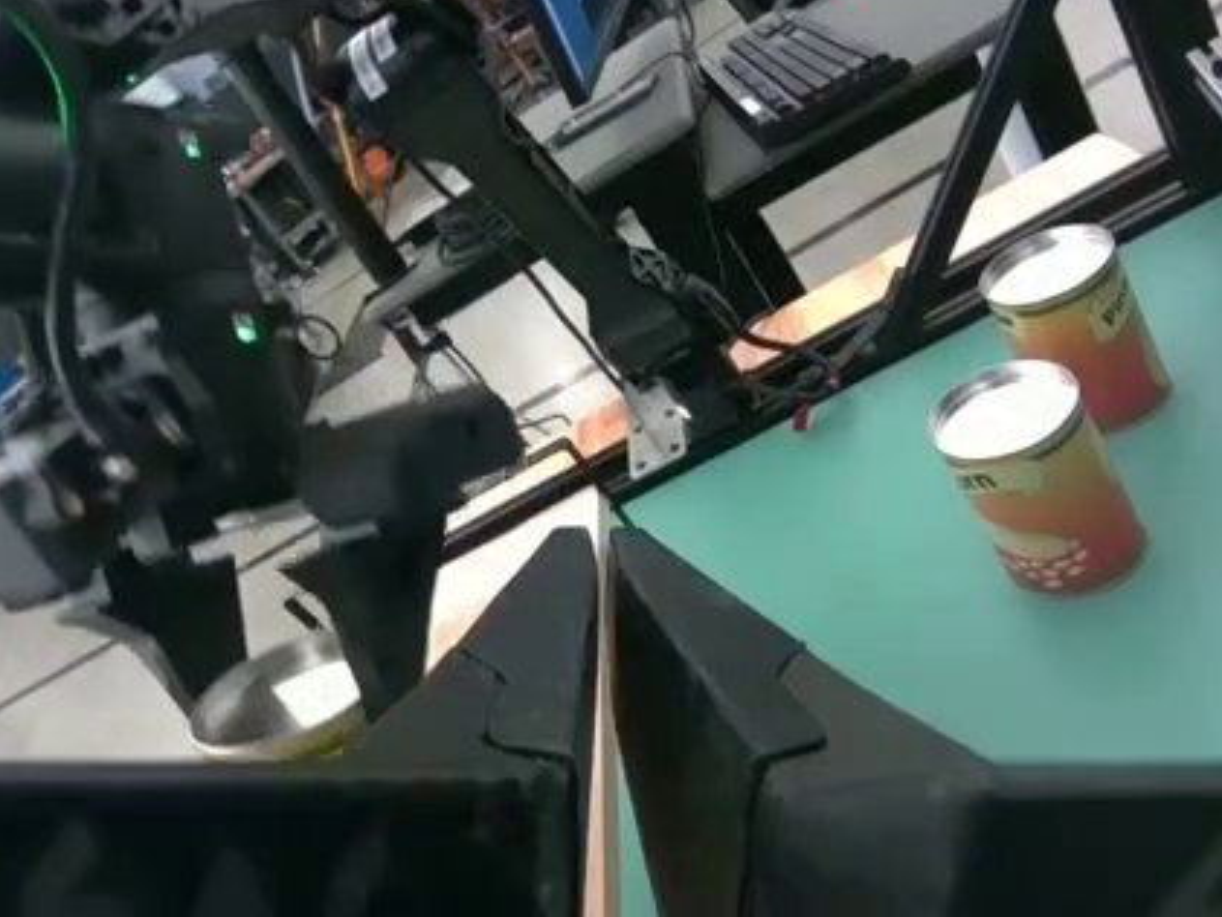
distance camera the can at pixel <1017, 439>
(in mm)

421

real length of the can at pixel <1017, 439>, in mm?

118

